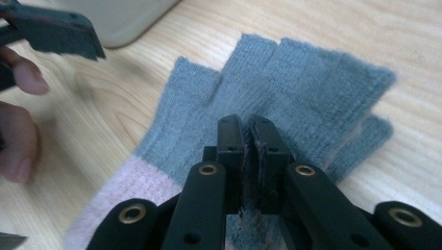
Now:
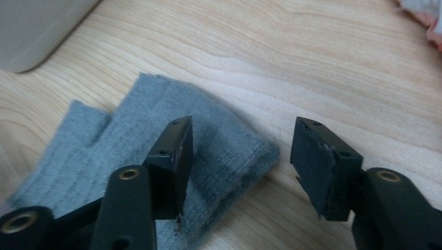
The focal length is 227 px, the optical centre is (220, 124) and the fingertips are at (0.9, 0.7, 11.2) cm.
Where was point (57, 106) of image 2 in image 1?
[153, 81]
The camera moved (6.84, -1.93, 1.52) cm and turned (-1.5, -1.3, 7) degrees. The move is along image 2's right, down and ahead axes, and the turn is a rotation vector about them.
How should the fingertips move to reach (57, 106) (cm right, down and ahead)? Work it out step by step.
Match in image 1: (153, 81)
Lens distortion: small
Corrected for the turn = (153, 81) rotated by (1.5, 1.3, -7) degrees = (153, 83)
Disparity in x = 153 - 57 = 96 px
Pixels from centre = 153 - 220 = -67 px
Depth = (focal length * move right - pixels from centre * move ahead) / disparity = (227 * 6.84 - (-67) * 1.52) / 96 = (1552.68 - (-101.84)) / 96 = 1654.52 / 96 = 17.2 cm
Right of the camera = (x - centre x) * depth / focal length = (57 - 220) * 17.2 / 227 = -12.4 cm
Down from the camera = (y - centre y) * depth / focal length = (106 - 124) * 17.2 / 227 = -1.4 cm
From the fingertips = (right, down, depth) - fingertips = (-12.4, -1.4, 17.2) - (0.9, 0.7, 11.2) = (-13.3, -2.1, 6.0) cm
Is that point where the fingertips would close? no
